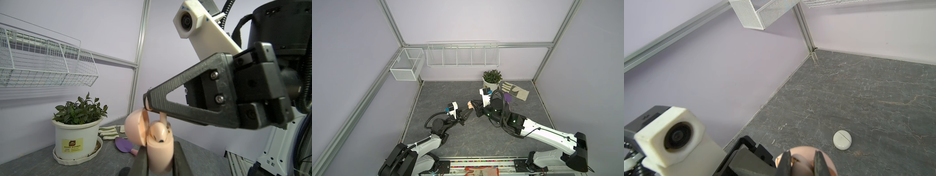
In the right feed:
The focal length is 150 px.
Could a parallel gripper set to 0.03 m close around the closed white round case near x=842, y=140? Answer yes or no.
No
